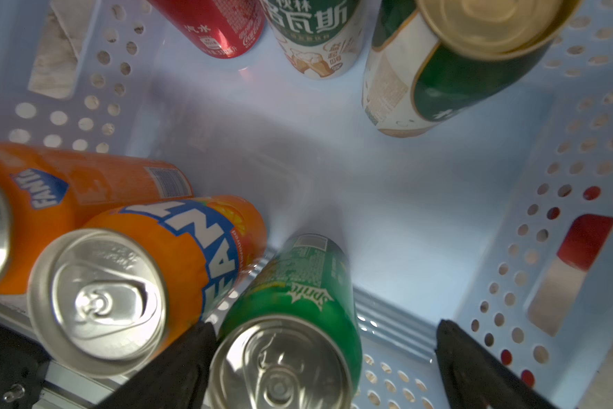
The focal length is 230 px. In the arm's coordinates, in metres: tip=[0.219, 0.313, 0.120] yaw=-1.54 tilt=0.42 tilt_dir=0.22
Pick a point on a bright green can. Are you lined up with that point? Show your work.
Bright green can: at (289, 299)
Spot straight below the gripper: (327, 333)
Gap right in the picture ≈ -0.014 m
Gap up in the picture ≈ 0.016 m
Picture right, in the arm's axes = (cos(yaw), sin(yaw)) = (cos(-1.54), sin(-1.54)) = (0.031, -1.000)
Picture up, in the arm's axes = (-sin(yaw), cos(yaw)) = (1.000, 0.031)
Move = gap right × picture right + gap up × picture up = -0.014 × (0.031, -1.000) + 0.016 × (1.000, 0.031) = (0.016, 0.014) m
Goal = tip + move = (0.219, 0.313) + (0.016, 0.014) = (0.235, 0.327) m
Distance to move = √(0.016² + 0.014²) = 0.021 m
Lined up (within 0.02 m)? 0.021 ≥ 0.02, so no
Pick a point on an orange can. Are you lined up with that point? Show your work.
Orange can: at (159, 253)
Spot straight below the gripper: (327, 333)
Gap right in the picture ≈ -0.064 m
Gap up in the picture ≈ 0.031 m
Picture right, in the arm's axes = (cos(yaw), sin(yaw)) = (cos(-1.54), sin(-1.54)) = (0.031, -1.000)
Picture up, in the arm's axes = (-sin(yaw), cos(yaw)) = (1.000, 0.031)
Move = gap right × picture right + gap up × picture up = -0.064 × (0.031, -1.000) + 0.031 × (1.000, 0.031) = (0.029, 0.065) m
Goal = tip + move = (0.219, 0.313) + (0.029, 0.065) = (0.248, 0.378) m
Distance to move = √(0.029² + 0.065²) = 0.071 m
Lined up (within 0.02 m)? 0.071 ≥ 0.02, so no
